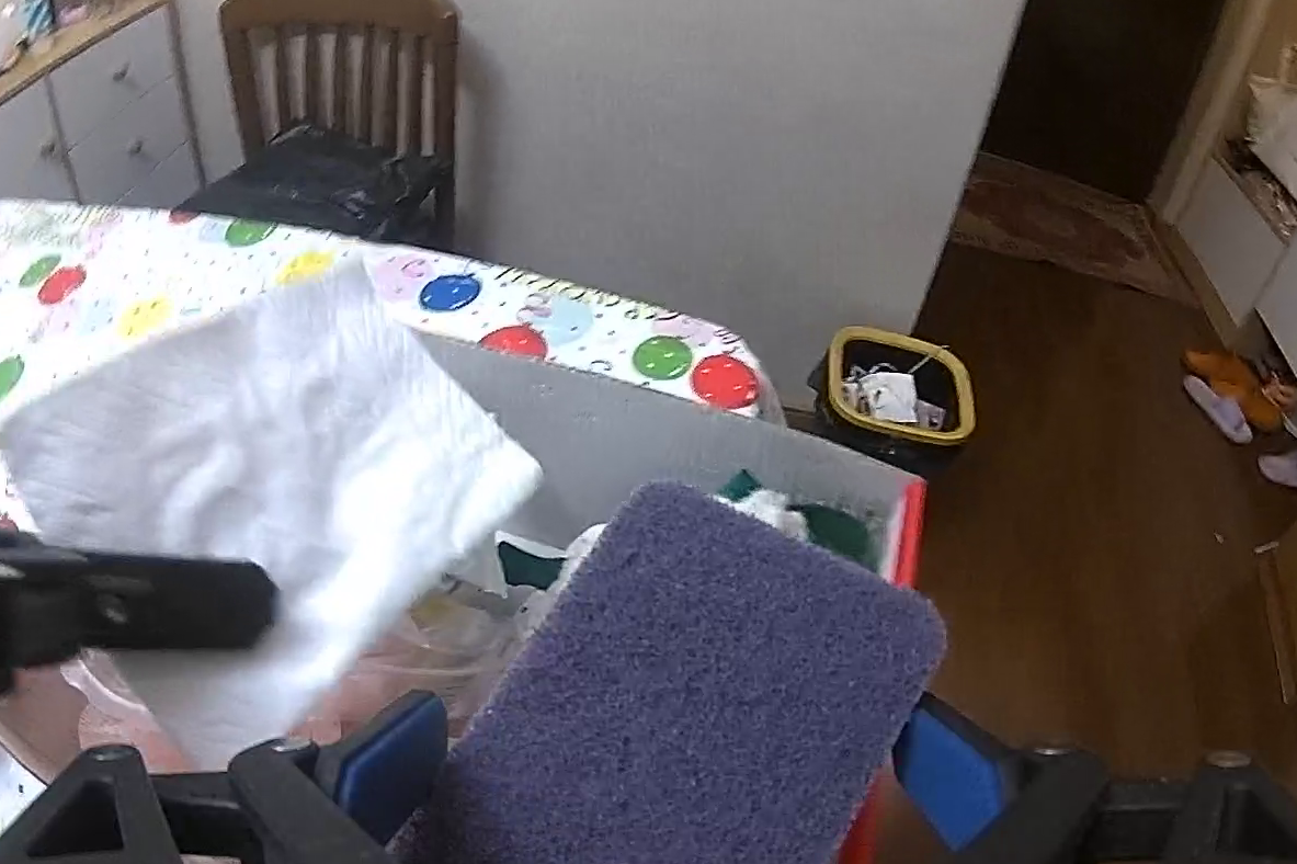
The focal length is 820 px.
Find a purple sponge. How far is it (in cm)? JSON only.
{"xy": [677, 758], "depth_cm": 12.3}
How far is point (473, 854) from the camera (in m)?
0.119
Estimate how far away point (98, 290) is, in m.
0.468
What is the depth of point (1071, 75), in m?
2.163
